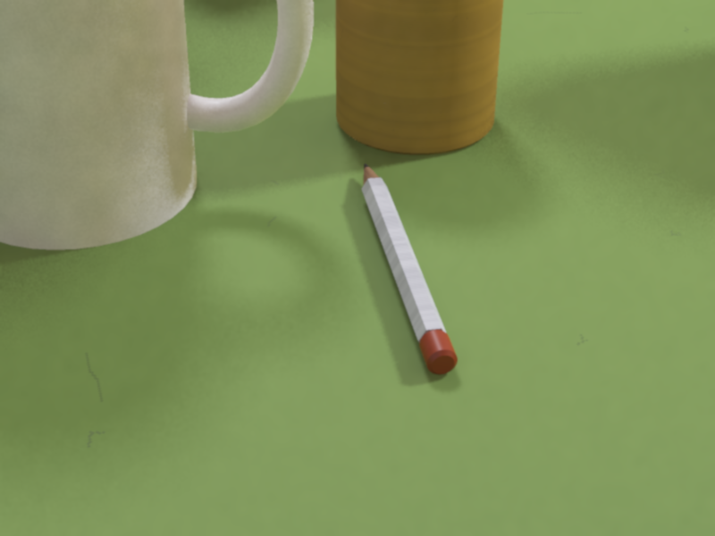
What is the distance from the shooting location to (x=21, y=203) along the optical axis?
13.38 inches

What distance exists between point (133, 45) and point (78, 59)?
0.051 ft

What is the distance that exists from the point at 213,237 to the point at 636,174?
13.4cm

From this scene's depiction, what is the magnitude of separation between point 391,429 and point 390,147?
13.2cm

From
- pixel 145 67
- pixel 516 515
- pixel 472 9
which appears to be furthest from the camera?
pixel 472 9

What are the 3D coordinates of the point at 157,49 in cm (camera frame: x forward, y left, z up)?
(33.3, 5.4, 5.9)

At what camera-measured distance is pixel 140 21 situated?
324 mm

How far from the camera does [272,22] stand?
483 mm

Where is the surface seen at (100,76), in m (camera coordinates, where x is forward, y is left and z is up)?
(0.323, 0.067, 0.050)

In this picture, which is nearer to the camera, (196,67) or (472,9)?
(472,9)

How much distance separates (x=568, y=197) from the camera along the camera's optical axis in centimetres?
37.3

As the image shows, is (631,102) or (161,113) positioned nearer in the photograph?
(161,113)

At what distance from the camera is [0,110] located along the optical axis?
324 millimetres

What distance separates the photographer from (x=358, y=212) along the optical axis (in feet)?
1.200

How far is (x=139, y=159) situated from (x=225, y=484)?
11.1 cm

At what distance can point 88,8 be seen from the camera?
312 millimetres

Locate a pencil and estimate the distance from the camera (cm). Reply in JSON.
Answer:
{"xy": [408, 277], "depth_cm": 32.5}

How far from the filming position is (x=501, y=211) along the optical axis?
0.367 m
